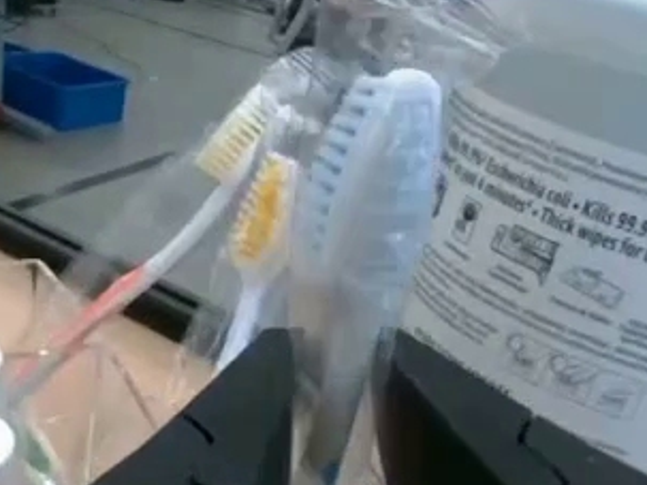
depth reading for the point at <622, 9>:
14 cm
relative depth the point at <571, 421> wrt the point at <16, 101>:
-277 cm
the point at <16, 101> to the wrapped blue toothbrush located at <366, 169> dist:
321 cm
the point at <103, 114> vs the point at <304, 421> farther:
The point at <103, 114>
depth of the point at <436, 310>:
18 cm
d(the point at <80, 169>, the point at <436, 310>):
268 cm
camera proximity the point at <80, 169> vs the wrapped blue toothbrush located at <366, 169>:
The wrapped blue toothbrush located at <366, 169>
